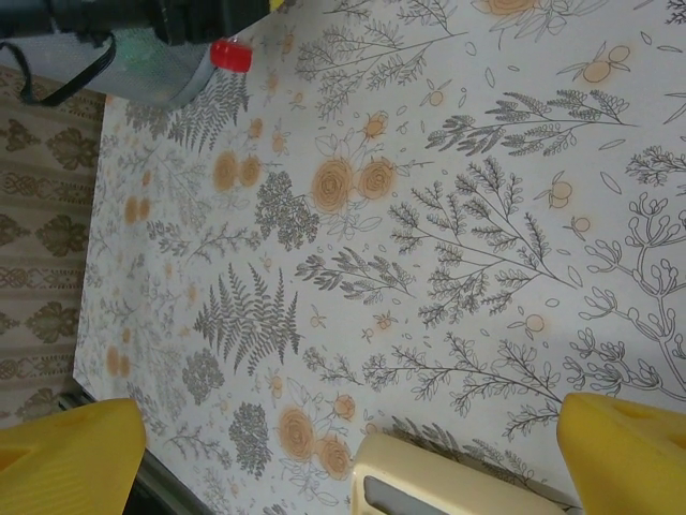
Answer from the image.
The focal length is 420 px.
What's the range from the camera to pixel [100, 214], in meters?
0.621 m
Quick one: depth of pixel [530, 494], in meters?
0.200 m
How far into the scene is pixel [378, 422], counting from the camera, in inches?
10.8 in
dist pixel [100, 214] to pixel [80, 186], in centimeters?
10.9 cm
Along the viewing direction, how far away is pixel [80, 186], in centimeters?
68.5 cm
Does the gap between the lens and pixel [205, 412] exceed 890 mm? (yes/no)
no
